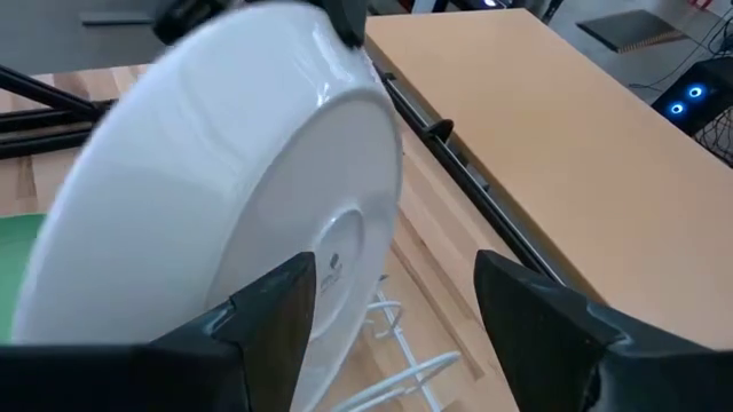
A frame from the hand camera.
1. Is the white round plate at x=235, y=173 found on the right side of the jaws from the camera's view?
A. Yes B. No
B
